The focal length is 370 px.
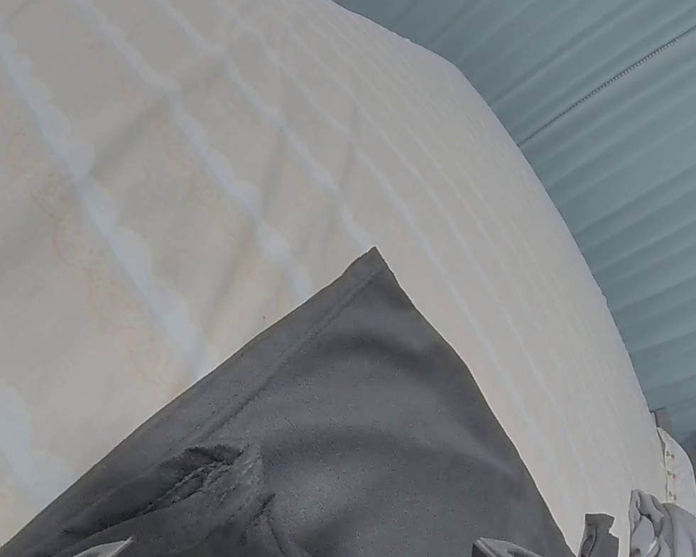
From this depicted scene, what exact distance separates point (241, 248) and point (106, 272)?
6.9 cm

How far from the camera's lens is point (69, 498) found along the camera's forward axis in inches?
3.30

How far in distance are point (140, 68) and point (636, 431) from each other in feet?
3.73

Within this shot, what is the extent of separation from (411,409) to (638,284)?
160.8 cm

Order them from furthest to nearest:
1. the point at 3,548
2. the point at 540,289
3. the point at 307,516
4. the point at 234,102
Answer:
the point at 540,289 → the point at 234,102 → the point at 307,516 → the point at 3,548

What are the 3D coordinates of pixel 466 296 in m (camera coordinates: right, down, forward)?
(0.108, 0.014, 0.337)

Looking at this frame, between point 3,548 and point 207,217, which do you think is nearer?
point 3,548

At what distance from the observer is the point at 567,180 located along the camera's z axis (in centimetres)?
137.7

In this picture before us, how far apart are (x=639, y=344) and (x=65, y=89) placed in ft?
6.22

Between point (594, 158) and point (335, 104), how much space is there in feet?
4.50

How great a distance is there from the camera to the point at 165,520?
9.3 centimetres

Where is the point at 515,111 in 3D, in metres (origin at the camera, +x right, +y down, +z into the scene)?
(0.657, -0.676, 1.402)

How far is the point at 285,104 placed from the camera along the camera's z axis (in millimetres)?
294

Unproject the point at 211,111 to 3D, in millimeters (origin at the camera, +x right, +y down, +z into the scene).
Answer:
(-84, -111, 228)

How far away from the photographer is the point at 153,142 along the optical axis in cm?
18.3

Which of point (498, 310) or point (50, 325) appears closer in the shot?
point (50, 325)

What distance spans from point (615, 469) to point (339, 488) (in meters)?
0.61

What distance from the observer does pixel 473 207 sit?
471mm

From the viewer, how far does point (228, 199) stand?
0.648ft

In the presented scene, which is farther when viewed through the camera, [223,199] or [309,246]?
[309,246]

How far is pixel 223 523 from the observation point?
105mm

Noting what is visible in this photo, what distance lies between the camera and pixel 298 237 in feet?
0.72

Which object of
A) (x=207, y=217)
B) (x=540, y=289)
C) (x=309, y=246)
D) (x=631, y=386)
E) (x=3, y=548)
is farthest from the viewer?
(x=631, y=386)
